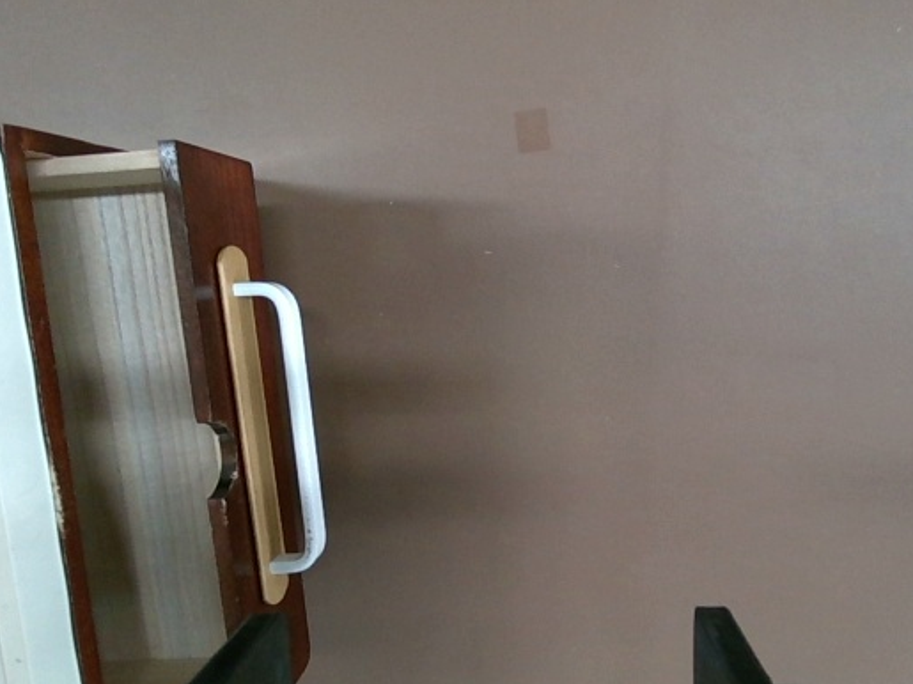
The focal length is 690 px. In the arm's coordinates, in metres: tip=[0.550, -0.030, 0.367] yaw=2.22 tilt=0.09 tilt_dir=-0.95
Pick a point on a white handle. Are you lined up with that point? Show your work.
White handle: at (293, 562)
Where the gripper would land: (561, 355)
Offset right in the image ≈ -0.151 m
Offset up in the image ≈ -0.099 m
Image right, in the arm's axes = (cos(yaw), sin(yaw)) = (cos(2.22), sin(2.22)) = (-0.605, 0.797)
Image up, in the arm's axes = (-sin(yaw), cos(yaw)) = (-0.797, -0.605)
Move = offset right · image right + offset up · image up = -0.151 · (-0.605, 0.797) + (-0.099) · (-0.797, -0.605) = (0.170, -0.060) m
New position = tip + move = (0.550, -0.030) + (0.170, -0.060) = (0.720, -0.090) m
Length of the move = √(0.170² + (-0.060)²) = 0.180 m
Lined up (within 0.02 m)? 0.180 ≥ 0.02, so no
